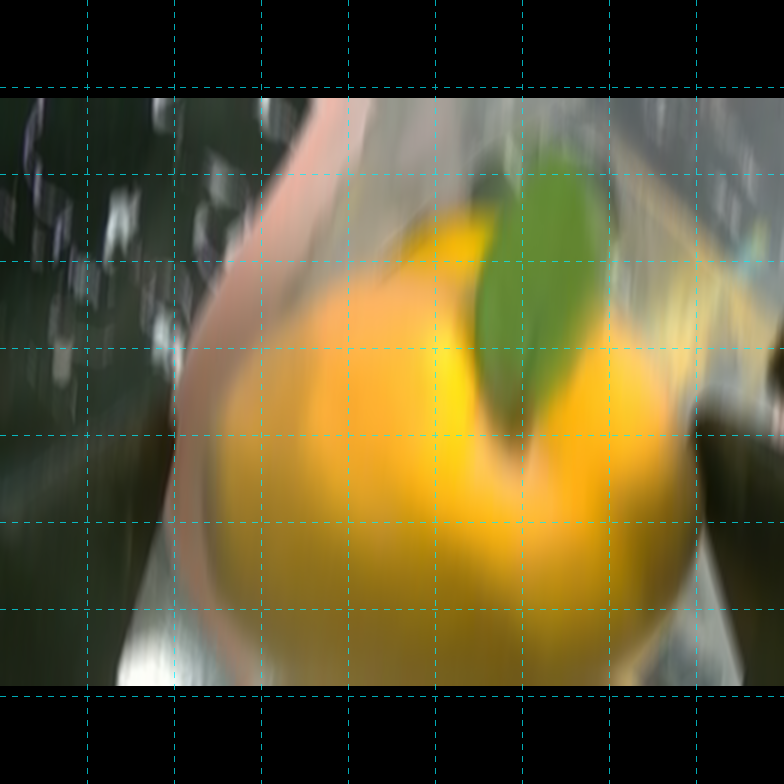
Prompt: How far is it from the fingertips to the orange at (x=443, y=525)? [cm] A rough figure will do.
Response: 3

